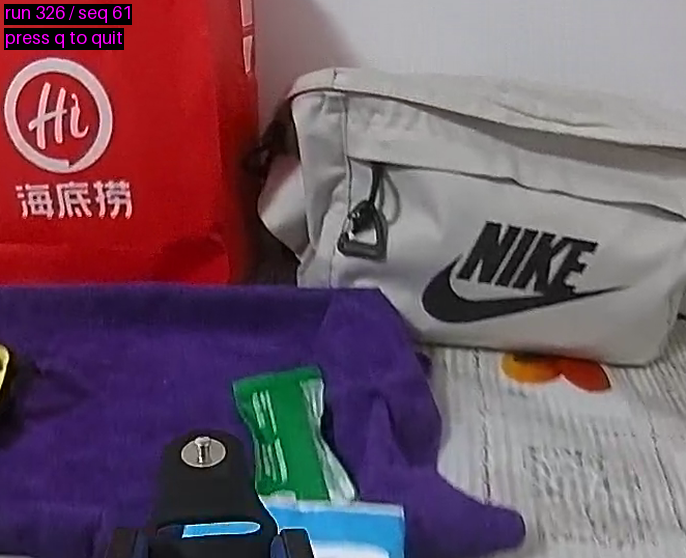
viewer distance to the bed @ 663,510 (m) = 0.328
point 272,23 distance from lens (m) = 0.494
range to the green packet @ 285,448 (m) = 0.336
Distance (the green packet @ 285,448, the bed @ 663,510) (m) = 0.229
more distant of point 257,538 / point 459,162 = point 459,162
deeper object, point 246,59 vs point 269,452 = point 246,59
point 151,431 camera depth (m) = 0.350
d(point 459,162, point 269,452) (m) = 0.217
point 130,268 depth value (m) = 0.456
